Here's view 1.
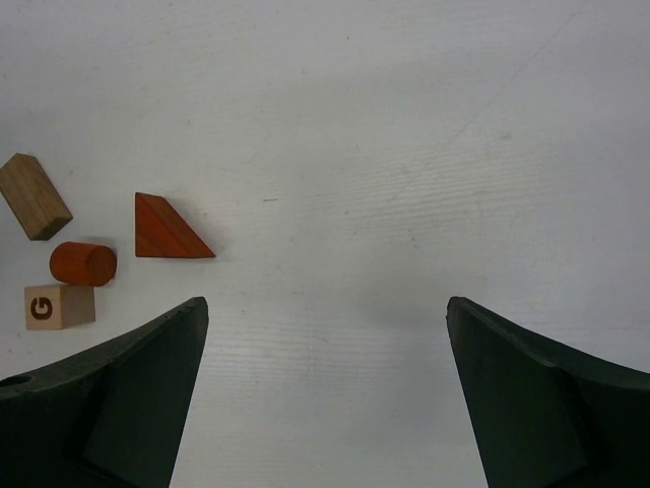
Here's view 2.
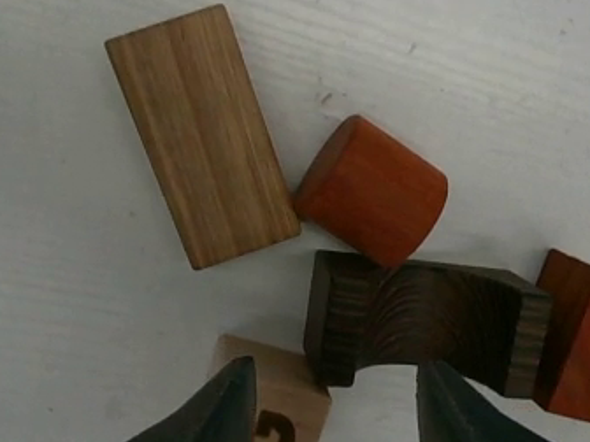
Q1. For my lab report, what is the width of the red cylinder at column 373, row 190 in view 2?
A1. Close to 3.2 cm.

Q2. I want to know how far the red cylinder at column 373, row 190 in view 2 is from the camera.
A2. It's 16.0 cm away.

